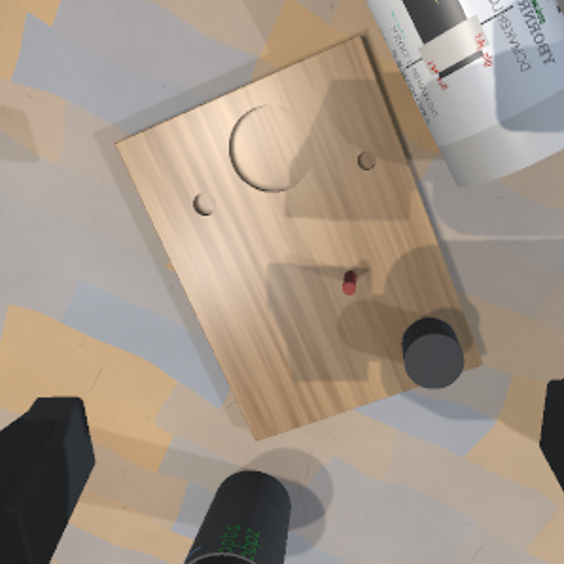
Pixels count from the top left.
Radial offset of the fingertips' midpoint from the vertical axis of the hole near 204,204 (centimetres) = 6
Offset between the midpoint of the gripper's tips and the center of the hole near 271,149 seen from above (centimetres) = 5
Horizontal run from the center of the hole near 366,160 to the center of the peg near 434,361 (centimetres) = 7
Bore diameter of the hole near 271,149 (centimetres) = 3
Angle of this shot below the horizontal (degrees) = 73
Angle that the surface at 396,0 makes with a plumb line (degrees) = 41
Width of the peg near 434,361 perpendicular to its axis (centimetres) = 2
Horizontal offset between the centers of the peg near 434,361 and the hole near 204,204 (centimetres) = 10
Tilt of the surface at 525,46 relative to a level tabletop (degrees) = 16
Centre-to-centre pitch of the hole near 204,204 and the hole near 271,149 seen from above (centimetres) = 3
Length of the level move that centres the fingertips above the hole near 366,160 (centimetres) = 4
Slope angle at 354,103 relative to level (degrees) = 0
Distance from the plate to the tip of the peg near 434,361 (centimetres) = 2
